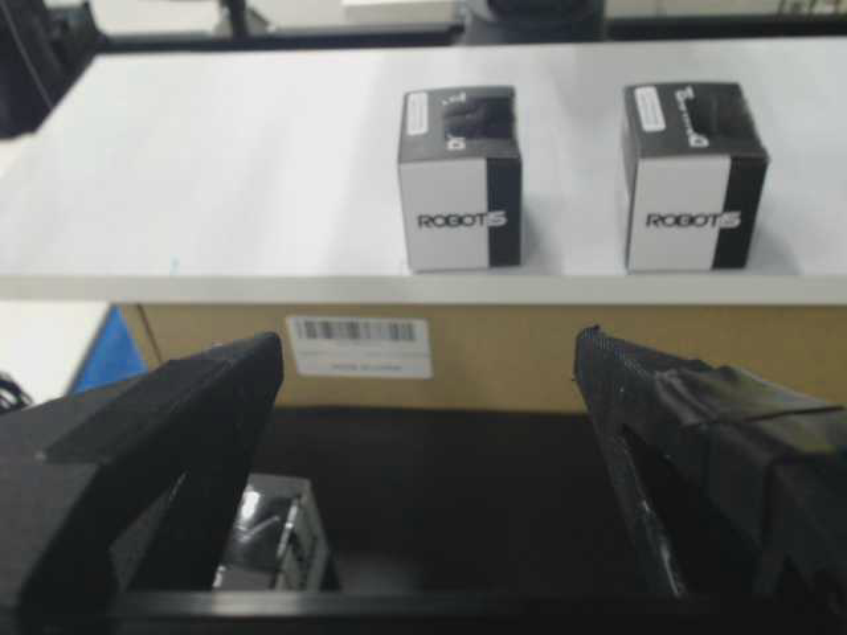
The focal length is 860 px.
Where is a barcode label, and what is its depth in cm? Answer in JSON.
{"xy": [359, 345], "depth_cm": 42.6}
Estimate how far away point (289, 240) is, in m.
0.390
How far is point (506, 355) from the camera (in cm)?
42.1
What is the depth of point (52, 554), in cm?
7.8
